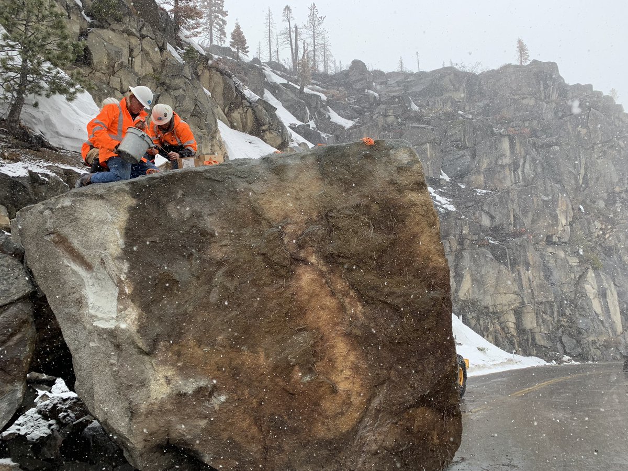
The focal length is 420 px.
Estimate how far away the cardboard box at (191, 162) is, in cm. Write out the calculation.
Opposite edges: (177, 164), (203, 160)
Physical size ≈ 30.6 cm
Size in pixels = √((203 − 177)² + (164 − 160)²) = 26 px
Distance = focal length × physical size ÷ size in pixels = 420 × 30.6 ÷ 26 = 494.3 cm
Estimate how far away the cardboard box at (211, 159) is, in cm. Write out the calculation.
Opposite edges: (199, 159), (223, 159)
Physical size ≈ 28.6 cm
Size in pixels = 223 − 199 = 24 px
Distance = focal length × physical size ÷ size in pixels = 420 × 28.6 ÷ 24 = 500.5 cm
